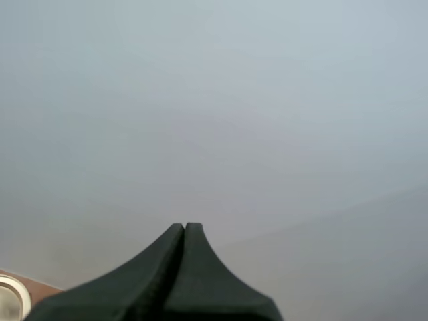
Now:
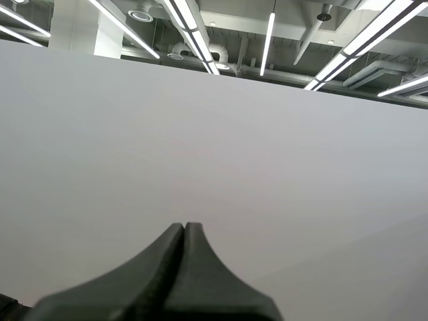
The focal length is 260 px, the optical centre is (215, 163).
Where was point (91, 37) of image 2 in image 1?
out of view
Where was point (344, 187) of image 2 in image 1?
[408, 114]
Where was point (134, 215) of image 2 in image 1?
[117, 155]
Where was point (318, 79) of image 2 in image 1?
out of view
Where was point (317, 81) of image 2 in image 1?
out of view
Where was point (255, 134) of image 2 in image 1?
[278, 33]
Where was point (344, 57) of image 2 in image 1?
out of view
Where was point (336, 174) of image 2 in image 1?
[400, 94]
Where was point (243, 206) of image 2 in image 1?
[257, 142]
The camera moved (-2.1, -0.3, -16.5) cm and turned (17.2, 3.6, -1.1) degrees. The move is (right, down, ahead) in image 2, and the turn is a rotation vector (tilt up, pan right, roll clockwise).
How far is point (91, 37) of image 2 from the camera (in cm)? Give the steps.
Same point in image 1: out of view, so can't triangulate
Estimated depth ≈ 330.3 cm
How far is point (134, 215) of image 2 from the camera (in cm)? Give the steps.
Same point in image 1: (117, 155)
Lens distortion: small
Without the rotation = (117, 155) rotated by (-17.2, -3.6, 1.1) degrees = (93, 233)
Parallax in x = 93 − 134 = -41 px
Pixels from centre = 93 − 215 = -122 px
Depth = (focal length × move right − pixels from centre × move ahead) ÷ parallax = (260 × (-2.1) − (-122) × (-16.5)) ÷ (-41) = (-546 − 2013) ÷ (-41) = -2559 ÷ (-41) = 62.4 cm
